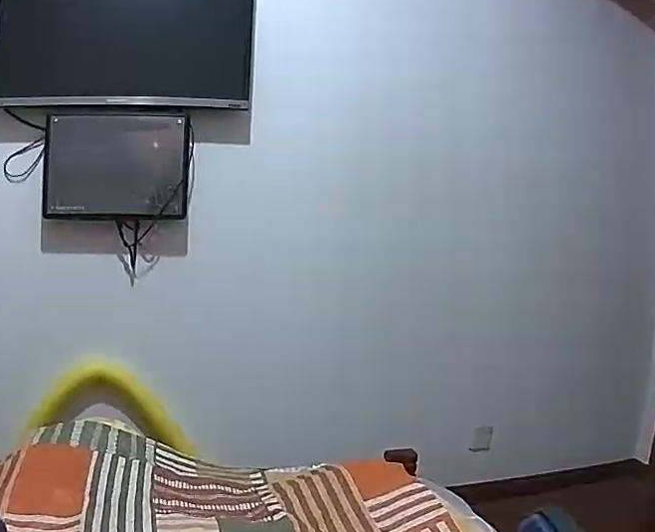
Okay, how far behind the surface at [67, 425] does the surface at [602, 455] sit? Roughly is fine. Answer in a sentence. Depth-wise, the surface at [602, 455] exceeds the surface at [67, 425] by 1.3 meters.
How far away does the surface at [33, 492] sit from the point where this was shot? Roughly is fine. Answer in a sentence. The camera's distance to the surface at [33, 492] comes out to 0.8 meters.
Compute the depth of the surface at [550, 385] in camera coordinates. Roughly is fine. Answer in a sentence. As far as I can tell, the surface at [550, 385] is 2.1 meters from the camera.
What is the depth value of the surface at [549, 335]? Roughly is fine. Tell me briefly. The depth of the surface at [549, 335] is 2.1 meters.
